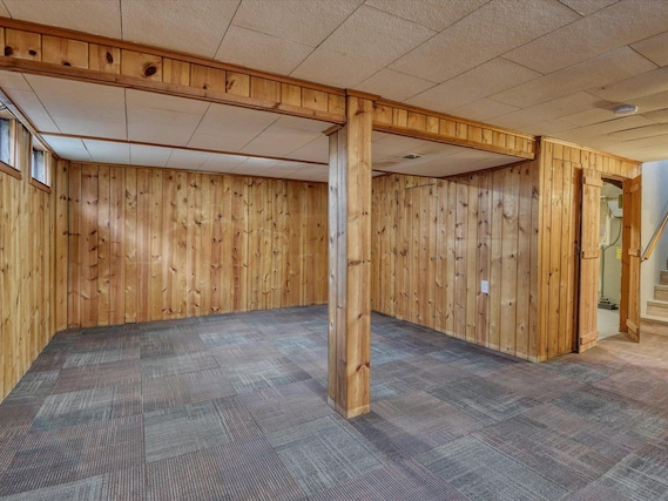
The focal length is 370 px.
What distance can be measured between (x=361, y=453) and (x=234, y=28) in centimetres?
233

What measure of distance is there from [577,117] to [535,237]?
46.8 inches

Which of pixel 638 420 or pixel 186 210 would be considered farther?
pixel 186 210

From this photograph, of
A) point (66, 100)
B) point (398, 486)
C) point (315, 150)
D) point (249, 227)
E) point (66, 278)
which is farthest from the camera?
point (249, 227)

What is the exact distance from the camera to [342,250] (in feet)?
8.40

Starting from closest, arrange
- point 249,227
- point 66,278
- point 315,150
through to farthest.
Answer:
point 315,150, point 66,278, point 249,227

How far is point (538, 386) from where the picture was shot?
3.05 meters

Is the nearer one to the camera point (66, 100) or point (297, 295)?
point (66, 100)

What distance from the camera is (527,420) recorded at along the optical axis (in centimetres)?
248

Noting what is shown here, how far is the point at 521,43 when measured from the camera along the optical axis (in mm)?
1802

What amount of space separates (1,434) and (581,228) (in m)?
5.14

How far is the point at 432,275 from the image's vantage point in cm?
495

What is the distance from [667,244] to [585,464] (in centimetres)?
517

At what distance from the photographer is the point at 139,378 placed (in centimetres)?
323

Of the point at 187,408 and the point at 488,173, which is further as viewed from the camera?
the point at 488,173

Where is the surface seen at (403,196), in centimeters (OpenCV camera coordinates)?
(104, -81, 549)

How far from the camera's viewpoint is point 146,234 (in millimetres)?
5208

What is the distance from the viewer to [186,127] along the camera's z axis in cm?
291

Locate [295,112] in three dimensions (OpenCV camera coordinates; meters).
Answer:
(-0.25, -0.89, 2.39)

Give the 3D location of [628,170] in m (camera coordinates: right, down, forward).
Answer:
(3.64, -0.99, 4.46)

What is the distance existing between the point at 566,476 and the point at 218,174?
5302 mm

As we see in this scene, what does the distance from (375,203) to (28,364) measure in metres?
4.72

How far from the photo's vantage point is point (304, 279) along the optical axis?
6.44m
